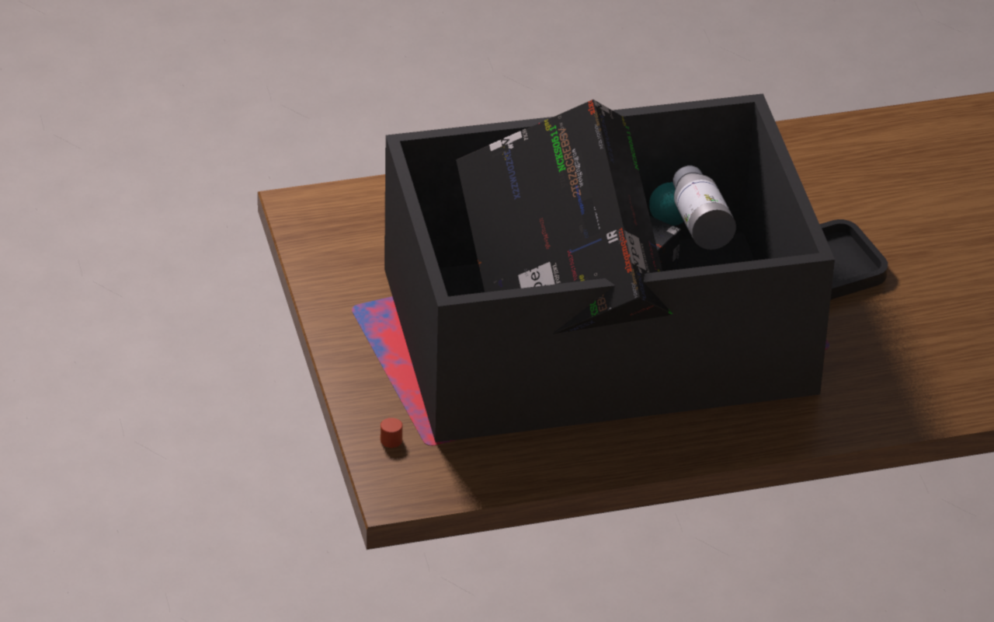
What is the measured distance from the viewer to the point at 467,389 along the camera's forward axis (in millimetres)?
3621

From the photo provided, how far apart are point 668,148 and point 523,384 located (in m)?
0.324

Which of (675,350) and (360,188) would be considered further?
(360,188)

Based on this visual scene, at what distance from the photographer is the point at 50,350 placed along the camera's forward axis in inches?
189.59

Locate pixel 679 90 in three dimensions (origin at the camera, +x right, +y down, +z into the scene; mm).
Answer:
(249, -301, 5256)

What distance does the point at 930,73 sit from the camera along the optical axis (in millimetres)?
5300

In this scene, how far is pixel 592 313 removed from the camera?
11.746 ft

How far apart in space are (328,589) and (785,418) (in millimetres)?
966

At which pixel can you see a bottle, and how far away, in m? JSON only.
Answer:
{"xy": [703, 208], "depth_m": 3.693}

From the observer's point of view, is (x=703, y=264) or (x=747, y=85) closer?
(x=703, y=264)

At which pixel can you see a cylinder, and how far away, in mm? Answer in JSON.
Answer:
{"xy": [391, 432], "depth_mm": 3636}

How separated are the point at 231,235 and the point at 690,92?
0.691 metres

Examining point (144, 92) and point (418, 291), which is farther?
point (144, 92)

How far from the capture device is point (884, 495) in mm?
4653

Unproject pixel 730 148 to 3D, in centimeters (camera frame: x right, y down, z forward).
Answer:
(23.2, -16.1, 382.6)

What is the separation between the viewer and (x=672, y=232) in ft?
12.413

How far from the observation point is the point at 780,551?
4.575m

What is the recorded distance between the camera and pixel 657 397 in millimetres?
3679
